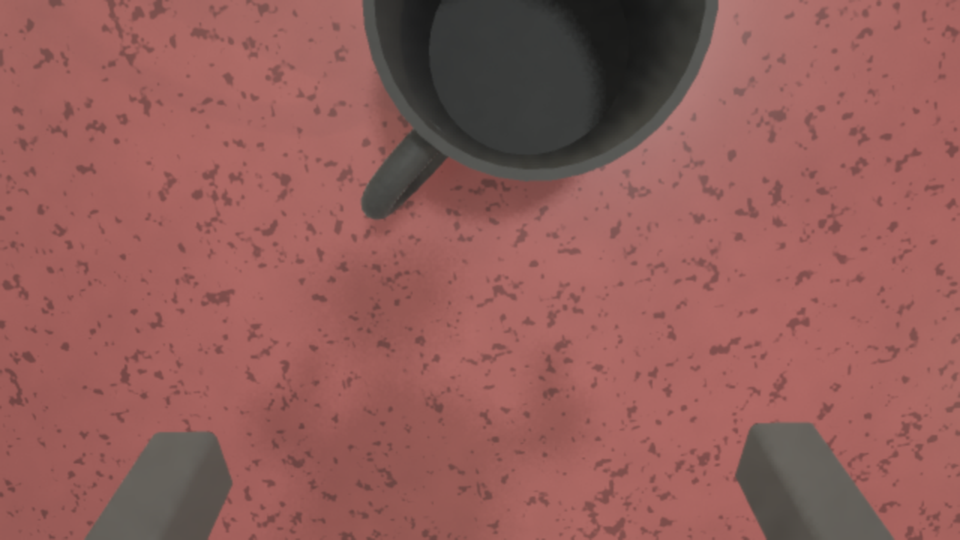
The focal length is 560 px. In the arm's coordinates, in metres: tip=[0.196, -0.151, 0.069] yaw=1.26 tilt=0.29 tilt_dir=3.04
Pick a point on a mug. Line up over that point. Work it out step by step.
Mug: pixel (527, 83)
Spot straight below the gripper: (502, 246)
Error right in the picture: about 0.010 m
Error up in the picture: about 0.068 m
Picture right, in the arm's axes = (cos(yaw), sin(yaw)) = (cos(1.26), sin(1.26)) = (0.306, 0.952)
Picture up, in the arm's axes = (-sin(yaw), cos(yaw)) = (-0.952, 0.306)
Move = error right * picture right + error up * picture up = 0.010 * (0.306, 0.952) + 0.068 * (-0.952, 0.306) = (-0.062, 0.030) m
Target = tip + move = (0.196, -0.151) + (-0.062, 0.030) = (0.134, -0.121) m
Length of the move = sqrt((-0.062)^2 + 0.030^2) = 0.069 m
Already lined up (within 0.02 m)? 0.069 >= 0.02, so no
